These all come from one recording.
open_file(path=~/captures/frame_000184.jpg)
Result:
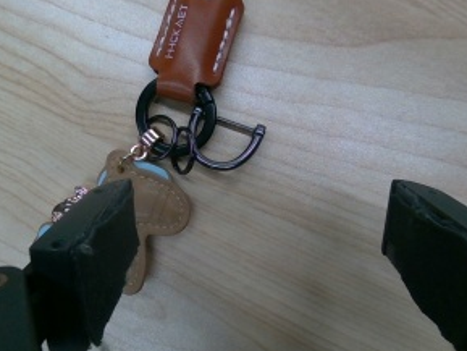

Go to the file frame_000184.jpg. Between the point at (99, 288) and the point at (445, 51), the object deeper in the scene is the point at (445, 51).
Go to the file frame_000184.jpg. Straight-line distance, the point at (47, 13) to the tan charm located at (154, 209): 8.1 centimeters.
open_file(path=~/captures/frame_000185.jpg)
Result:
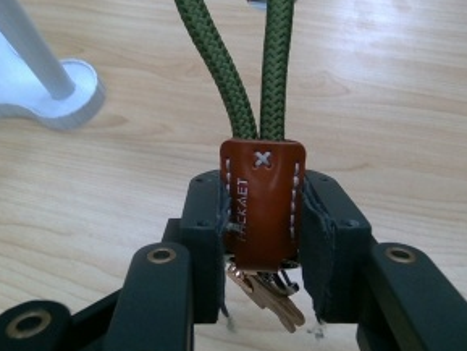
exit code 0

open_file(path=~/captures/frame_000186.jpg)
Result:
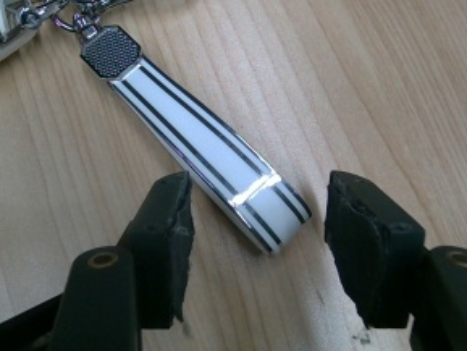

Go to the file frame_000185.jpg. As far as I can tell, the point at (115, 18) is 32.5 centimeters from the camera.
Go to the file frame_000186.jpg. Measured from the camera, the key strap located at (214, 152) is 10.5 centimeters away.
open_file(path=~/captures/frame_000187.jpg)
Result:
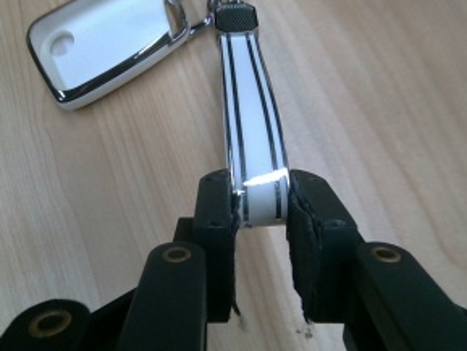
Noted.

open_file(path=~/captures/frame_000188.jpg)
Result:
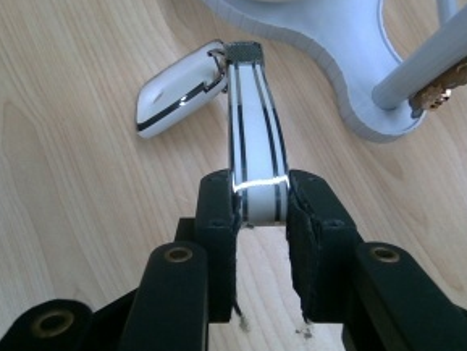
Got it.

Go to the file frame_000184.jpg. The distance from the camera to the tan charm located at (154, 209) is 11.9 centimeters.
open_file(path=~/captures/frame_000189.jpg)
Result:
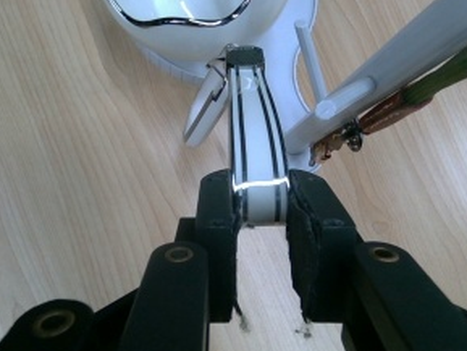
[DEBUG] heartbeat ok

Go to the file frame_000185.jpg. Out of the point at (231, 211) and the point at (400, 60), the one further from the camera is the point at (400, 60).
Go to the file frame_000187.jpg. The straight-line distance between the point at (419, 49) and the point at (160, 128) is 12.1 centimeters.
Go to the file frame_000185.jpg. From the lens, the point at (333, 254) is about 7.4 centimeters away.
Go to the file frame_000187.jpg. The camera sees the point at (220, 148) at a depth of 15.1 centimeters.
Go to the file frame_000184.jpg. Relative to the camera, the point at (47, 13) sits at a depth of 12.6 centimeters.
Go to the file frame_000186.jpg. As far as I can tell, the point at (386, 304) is 7.3 centimeters from the camera.
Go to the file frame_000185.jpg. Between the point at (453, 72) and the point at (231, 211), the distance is 26.5 centimeters.
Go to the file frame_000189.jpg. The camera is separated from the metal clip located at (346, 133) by 20.6 centimeters.
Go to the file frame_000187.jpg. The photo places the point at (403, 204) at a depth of 14.6 centimeters.
